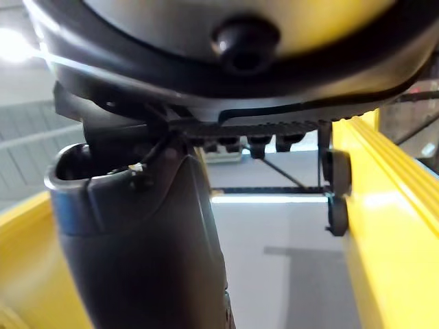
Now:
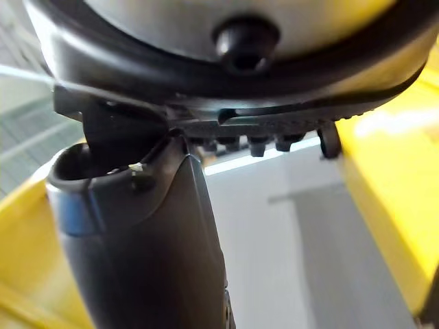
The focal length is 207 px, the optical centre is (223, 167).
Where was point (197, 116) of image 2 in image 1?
on the gripper
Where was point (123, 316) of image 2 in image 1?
on the gripper
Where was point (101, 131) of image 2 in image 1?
on the gripper
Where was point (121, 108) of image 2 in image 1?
on the gripper
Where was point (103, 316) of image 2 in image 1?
on the gripper
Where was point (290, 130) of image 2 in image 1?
on the gripper
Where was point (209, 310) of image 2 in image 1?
on the gripper
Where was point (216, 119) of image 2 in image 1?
on the gripper
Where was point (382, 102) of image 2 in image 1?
on the gripper
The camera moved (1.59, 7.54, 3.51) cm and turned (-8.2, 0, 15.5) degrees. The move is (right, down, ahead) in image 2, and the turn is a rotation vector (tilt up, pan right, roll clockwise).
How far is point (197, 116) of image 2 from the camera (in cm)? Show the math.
Same point in image 1: it moves with the camera, so can't triangulate
Depth by eye: about 6.6 cm
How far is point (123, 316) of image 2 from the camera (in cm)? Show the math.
Same point in image 1: it moves with the camera, so can't triangulate
Depth by eye: about 5.7 cm
